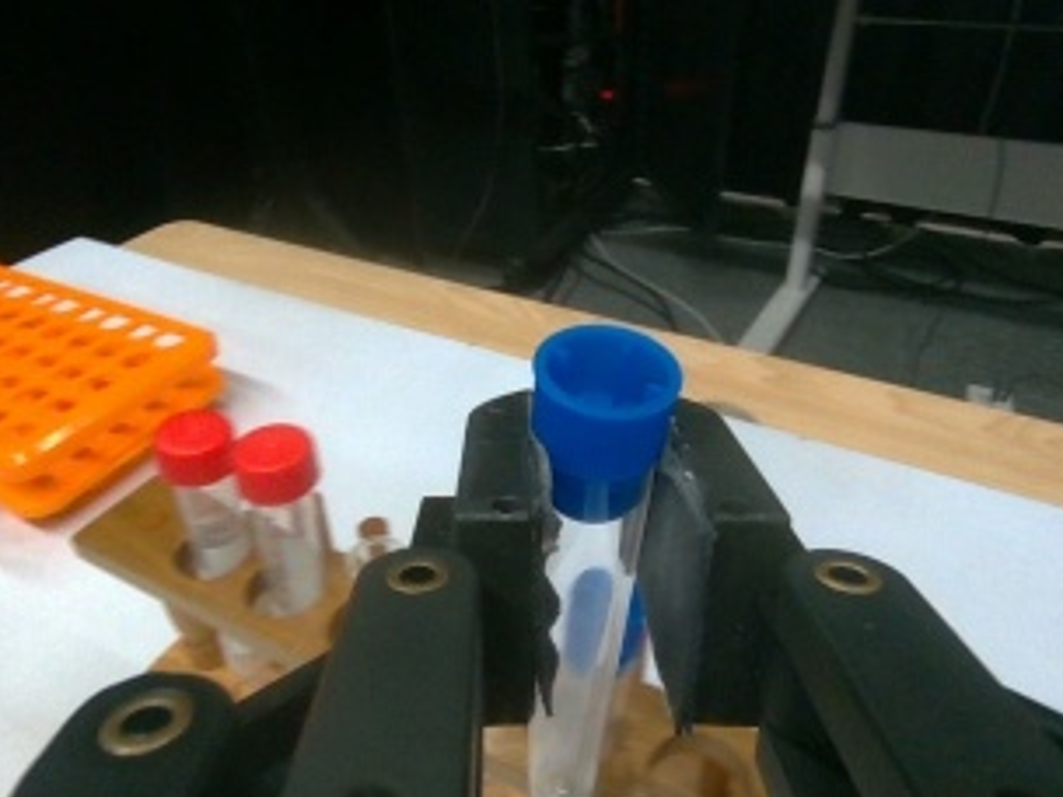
> Assuming the axes x right, y up, z backward, what is the location of the blue-capped tube in millimetres relative to the camera?
(10, 4, -77)
